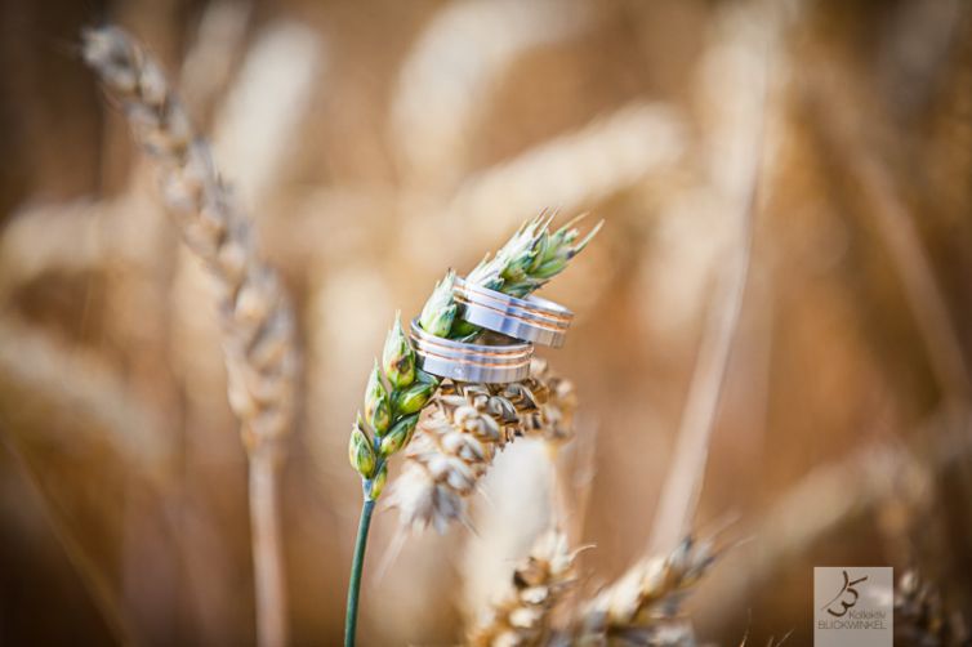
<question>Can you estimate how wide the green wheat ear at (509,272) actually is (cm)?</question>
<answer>~0.9 cm.</answer>
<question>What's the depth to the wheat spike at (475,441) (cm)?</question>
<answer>~12.6 cm.</answer>
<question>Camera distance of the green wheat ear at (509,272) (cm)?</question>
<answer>~12.9 cm.</answer>
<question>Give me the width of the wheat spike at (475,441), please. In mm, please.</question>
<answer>~16 mm.</answer>
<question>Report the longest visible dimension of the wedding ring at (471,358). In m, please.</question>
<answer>~0.019 m.</answer>
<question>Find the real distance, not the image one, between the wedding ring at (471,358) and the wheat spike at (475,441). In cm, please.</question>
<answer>~1.7 cm.</answer>
